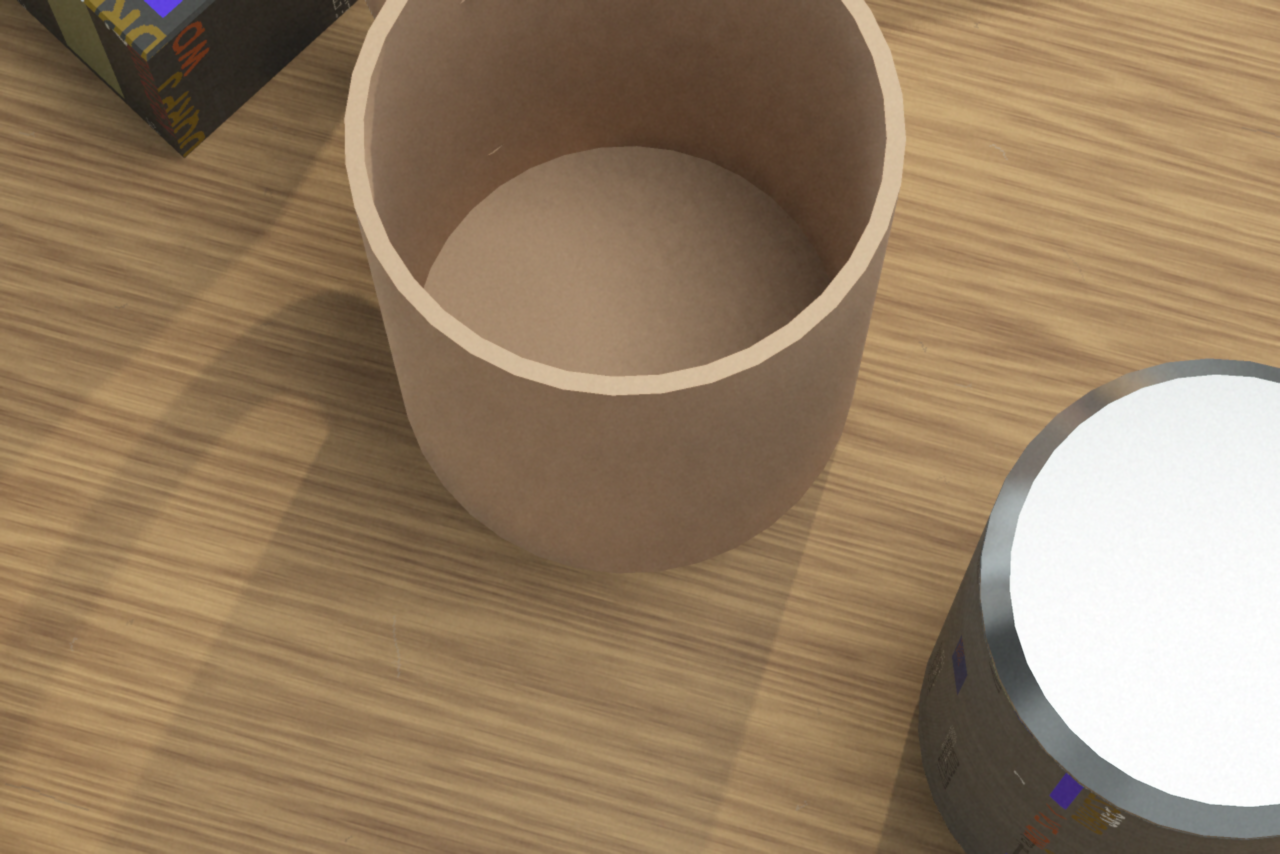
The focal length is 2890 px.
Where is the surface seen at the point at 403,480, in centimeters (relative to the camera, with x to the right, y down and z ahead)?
(-4.5, 1.0, 54.9)

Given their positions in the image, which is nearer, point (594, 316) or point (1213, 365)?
point (1213, 365)

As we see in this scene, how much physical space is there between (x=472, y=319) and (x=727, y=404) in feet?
0.362

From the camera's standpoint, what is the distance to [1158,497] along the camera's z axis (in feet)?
1.422

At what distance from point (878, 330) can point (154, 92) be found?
145 mm

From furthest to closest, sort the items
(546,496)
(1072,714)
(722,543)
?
(722,543) > (546,496) > (1072,714)

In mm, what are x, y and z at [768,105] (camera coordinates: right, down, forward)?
(23, -58, 524)

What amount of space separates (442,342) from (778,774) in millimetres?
126

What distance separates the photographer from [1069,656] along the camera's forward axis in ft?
1.398

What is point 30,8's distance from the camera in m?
0.573

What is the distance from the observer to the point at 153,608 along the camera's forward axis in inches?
21.32

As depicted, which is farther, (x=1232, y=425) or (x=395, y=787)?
(x=395, y=787)

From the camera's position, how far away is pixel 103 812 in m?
0.530

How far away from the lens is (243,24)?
0.545 meters

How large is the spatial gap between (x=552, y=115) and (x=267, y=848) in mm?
146

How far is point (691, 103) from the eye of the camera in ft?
1.775

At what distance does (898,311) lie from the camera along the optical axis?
0.559 metres

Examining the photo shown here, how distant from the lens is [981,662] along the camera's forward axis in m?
0.440

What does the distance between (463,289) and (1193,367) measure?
6.52 inches

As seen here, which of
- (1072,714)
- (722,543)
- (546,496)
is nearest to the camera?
(1072,714)

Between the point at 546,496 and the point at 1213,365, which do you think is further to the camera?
the point at 546,496

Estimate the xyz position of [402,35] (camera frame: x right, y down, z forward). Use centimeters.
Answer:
(-3.8, -6.3, 46.7)

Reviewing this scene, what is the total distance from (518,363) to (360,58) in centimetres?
5.7
